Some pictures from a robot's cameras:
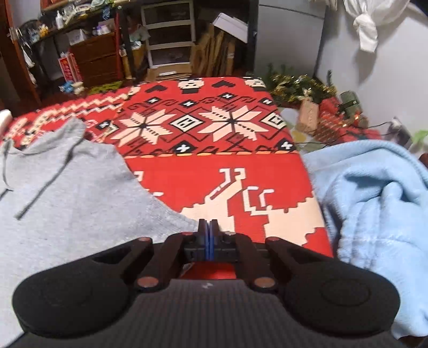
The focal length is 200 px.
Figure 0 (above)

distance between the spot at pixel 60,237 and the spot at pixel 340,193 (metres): 0.32
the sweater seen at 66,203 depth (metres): 0.19
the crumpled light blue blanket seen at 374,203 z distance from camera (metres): 0.16
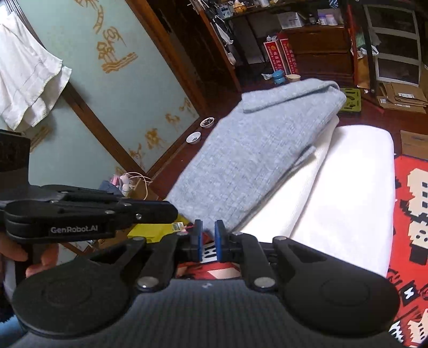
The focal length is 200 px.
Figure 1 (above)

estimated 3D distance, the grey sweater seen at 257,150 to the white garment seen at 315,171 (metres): 0.07
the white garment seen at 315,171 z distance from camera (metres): 0.20
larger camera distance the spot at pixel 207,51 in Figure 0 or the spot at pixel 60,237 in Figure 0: spot at pixel 207,51 in Figure 0
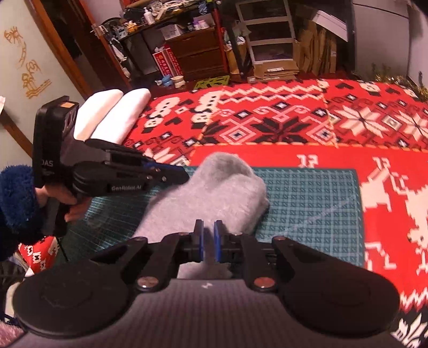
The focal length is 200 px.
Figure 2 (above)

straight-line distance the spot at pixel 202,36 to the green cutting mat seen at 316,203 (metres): 1.72
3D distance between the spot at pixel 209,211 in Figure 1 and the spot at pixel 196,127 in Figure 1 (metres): 1.49
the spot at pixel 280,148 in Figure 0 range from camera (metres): 0.23
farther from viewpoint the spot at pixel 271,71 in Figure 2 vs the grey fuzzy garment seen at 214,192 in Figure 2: spot at pixel 271,71 in Figure 2
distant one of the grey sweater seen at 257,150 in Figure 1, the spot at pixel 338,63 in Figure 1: spot at pixel 338,63 in Figure 1
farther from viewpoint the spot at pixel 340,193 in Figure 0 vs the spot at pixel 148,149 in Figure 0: spot at pixel 148,149 in Figure 0
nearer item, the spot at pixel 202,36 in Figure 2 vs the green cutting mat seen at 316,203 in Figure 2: green cutting mat seen at 316,203 in Figure 2
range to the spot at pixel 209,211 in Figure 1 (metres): 0.19
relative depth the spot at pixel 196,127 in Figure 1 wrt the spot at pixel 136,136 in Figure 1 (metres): 0.30
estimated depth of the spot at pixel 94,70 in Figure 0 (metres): 1.42
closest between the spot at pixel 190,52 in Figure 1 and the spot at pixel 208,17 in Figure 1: spot at pixel 208,17 in Figure 1
